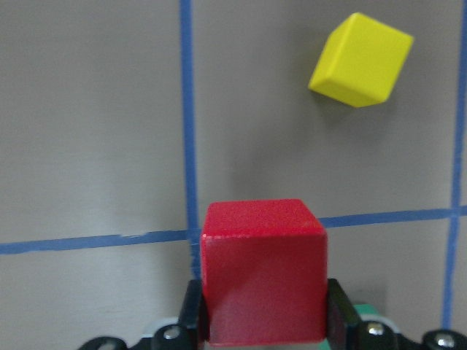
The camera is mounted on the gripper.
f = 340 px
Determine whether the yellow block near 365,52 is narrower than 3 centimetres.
No
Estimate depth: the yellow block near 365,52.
The depth is 24.2 centimetres.
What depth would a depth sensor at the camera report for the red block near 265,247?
That's 13.4 centimetres.
